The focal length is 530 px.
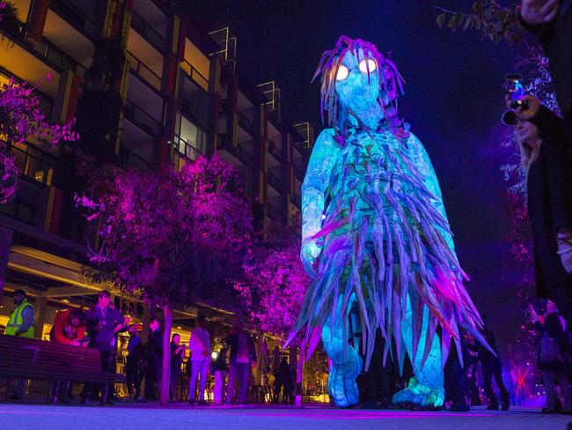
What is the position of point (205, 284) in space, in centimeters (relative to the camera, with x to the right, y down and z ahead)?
(-169, 145, 1123)

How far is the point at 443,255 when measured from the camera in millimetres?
5406

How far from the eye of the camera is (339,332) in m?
5.36

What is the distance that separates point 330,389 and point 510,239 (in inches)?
429

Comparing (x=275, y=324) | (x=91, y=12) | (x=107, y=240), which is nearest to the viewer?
(x=107, y=240)

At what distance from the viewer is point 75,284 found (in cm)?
1603

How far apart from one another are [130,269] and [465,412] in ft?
28.5

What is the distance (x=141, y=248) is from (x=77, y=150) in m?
7.38

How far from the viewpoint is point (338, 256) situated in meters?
5.51

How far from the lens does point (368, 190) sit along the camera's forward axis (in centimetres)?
565

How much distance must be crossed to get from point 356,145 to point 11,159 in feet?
20.9

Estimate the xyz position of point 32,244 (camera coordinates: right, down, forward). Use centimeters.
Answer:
(-676, 78, 1423)

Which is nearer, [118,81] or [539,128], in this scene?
[539,128]

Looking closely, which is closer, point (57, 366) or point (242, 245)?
point (57, 366)

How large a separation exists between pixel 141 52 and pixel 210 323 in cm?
1212

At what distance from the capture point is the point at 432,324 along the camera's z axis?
16.7 feet

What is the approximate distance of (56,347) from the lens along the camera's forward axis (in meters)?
7.01

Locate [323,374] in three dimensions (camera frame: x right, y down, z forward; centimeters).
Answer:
(166, 711, 2380)

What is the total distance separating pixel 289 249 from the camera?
18.9 metres

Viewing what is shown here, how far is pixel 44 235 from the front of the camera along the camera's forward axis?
1383 cm

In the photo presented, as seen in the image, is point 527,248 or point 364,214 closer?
point 364,214

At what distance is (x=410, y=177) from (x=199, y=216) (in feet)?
25.2

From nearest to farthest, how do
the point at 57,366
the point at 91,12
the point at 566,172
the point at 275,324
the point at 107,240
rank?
the point at 566,172 < the point at 57,366 < the point at 107,240 < the point at 275,324 < the point at 91,12
